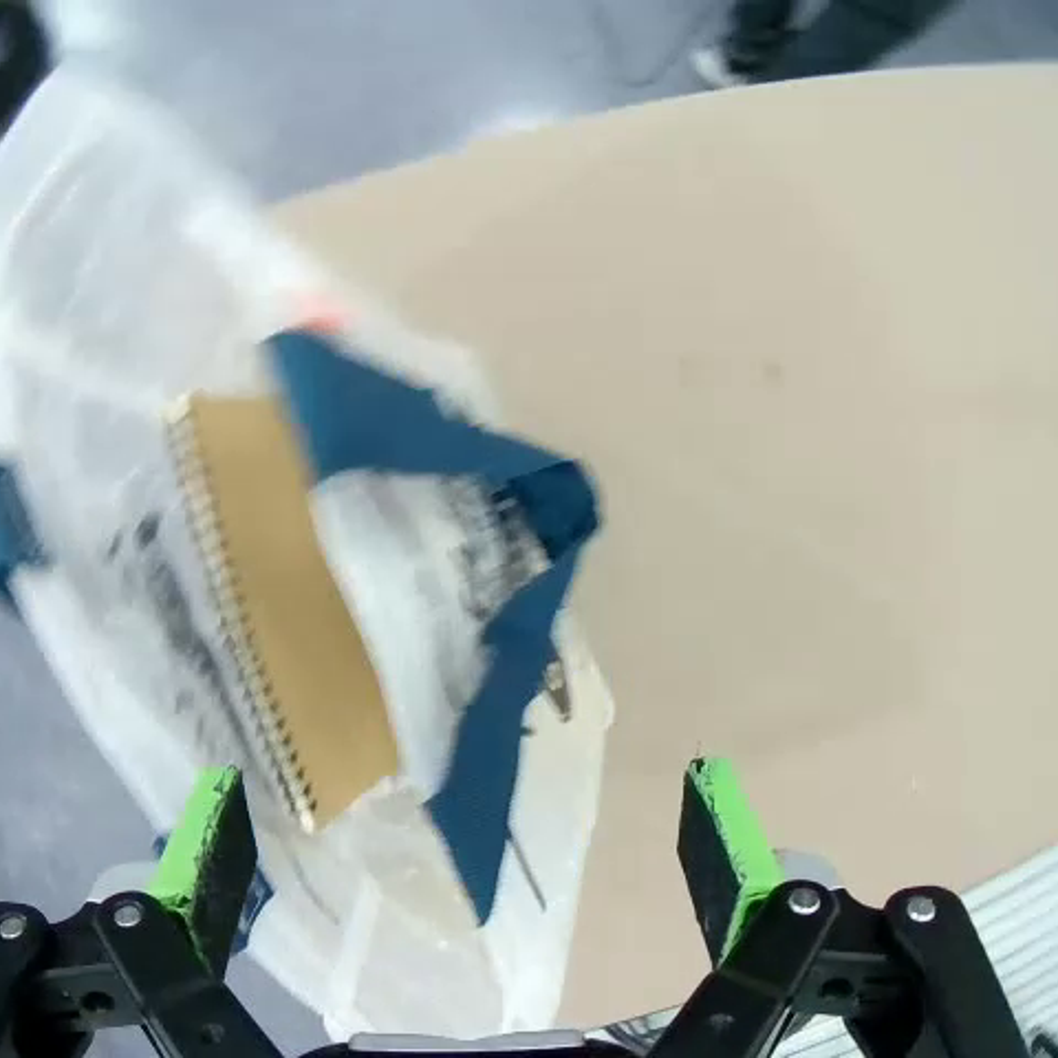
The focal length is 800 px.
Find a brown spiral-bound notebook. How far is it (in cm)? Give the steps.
Position in the image: (294, 640)
Edge pixels: (223, 397), (343, 808)
Size in the image = √((343 - 223)² + (808 - 397)²) = 428 px
Actual size ≈ 20.7 cm
Distance from the camera = focal length × actual size / size in the image = 800 × 20.7 / 428 = 38.7 cm
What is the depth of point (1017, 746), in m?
0.458
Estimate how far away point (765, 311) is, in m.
0.457
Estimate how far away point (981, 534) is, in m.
0.452
